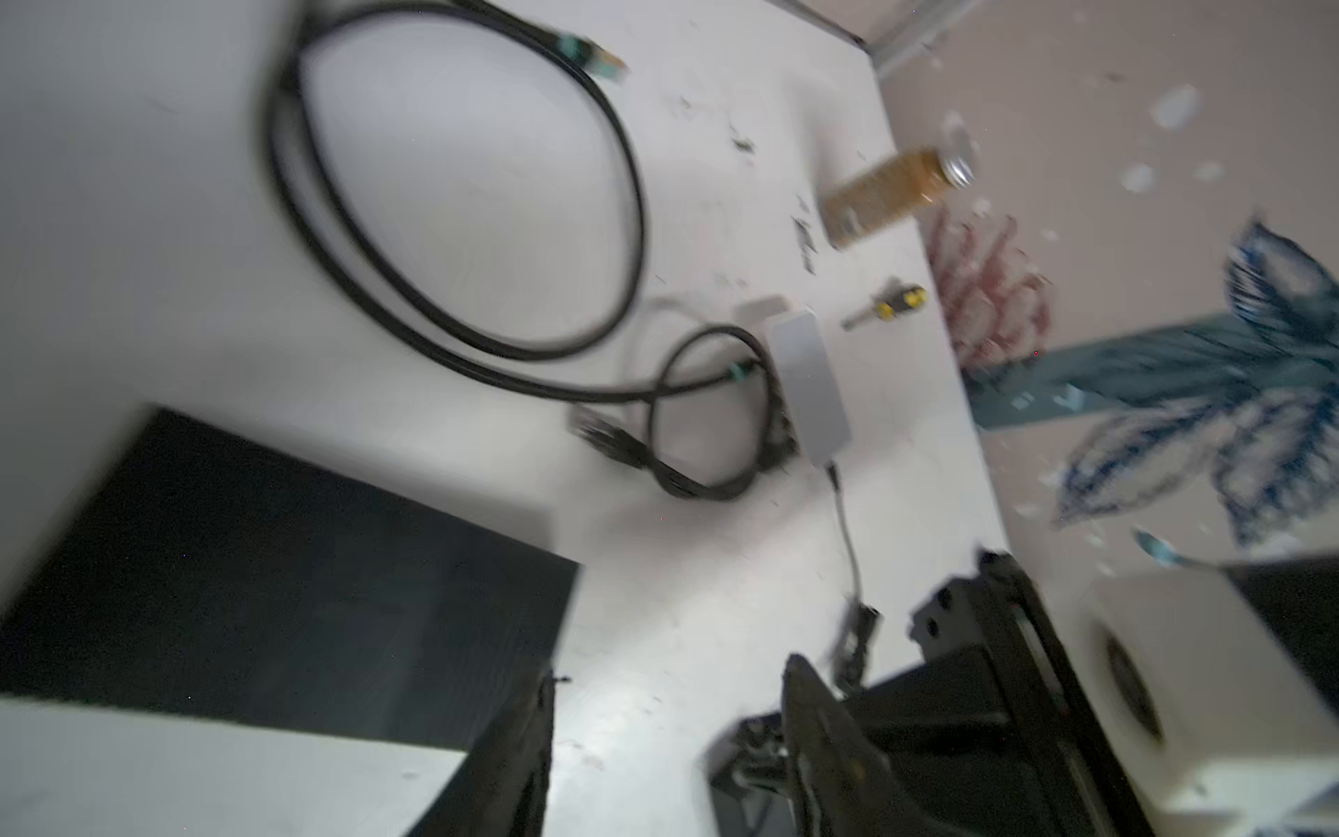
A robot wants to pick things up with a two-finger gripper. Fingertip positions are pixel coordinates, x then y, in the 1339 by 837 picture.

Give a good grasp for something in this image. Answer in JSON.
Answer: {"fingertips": [[706, 318], [729, 400]]}

